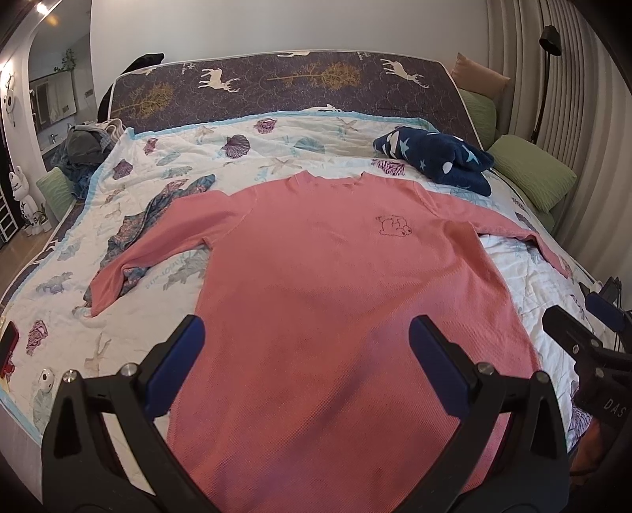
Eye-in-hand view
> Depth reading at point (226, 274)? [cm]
About 27.3 centimeters.
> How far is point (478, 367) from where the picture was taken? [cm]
About 6.2 centimeters.
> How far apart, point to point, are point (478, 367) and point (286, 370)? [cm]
About 15.5 centimeters.
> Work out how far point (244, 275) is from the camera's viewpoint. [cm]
About 27.0 centimeters.
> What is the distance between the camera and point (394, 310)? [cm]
About 21.3 centimeters.
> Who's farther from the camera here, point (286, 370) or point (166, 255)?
Point (166, 255).
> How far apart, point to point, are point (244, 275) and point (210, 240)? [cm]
About 9.5 centimeters.
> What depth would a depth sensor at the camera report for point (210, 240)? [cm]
About 32.5 centimeters.
